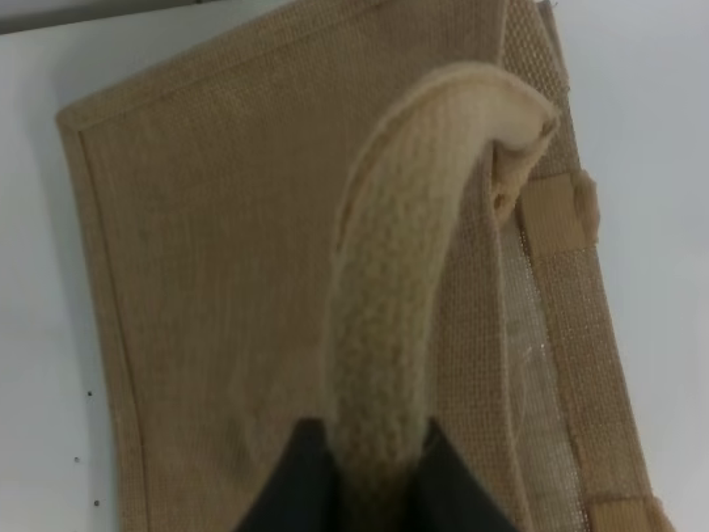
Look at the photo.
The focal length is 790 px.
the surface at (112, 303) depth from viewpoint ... 457mm
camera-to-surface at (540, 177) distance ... 449mm
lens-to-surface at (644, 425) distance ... 441mm
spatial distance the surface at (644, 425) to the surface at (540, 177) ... 147mm
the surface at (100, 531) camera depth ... 444mm
